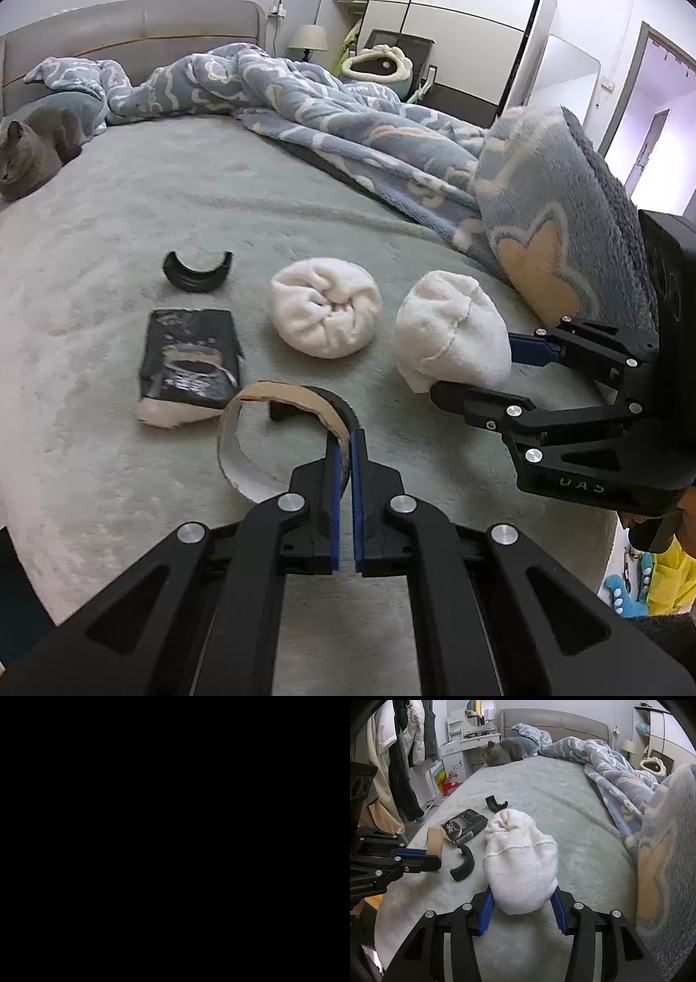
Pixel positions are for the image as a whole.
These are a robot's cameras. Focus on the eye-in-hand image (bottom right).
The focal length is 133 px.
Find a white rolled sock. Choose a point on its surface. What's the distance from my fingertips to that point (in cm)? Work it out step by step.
Where the fingertips would meet: pixel (524, 882), depth ≈ 12.9 cm
White rolled sock: pixel (521, 867), depth ≈ 9.4 cm
Forward = object depth − fingertip depth = 9.4 − 12.9 = -3.5 cm
Right of the fingertips ≈ -0.2 cm
Down from the fingertips ≈ -2.1 cm
Straight-line distance = √(forward² + right² + down²) = √((-3.5)² + (-0.2)² + (-2.1)²) = 4.1 cm
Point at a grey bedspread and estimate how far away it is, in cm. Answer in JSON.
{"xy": [555, 804], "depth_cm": 27.4}
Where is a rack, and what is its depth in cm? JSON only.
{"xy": [430, 785], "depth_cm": 107.1}
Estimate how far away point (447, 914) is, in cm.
7.2
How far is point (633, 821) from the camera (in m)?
0.182
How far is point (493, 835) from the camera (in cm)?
16.7
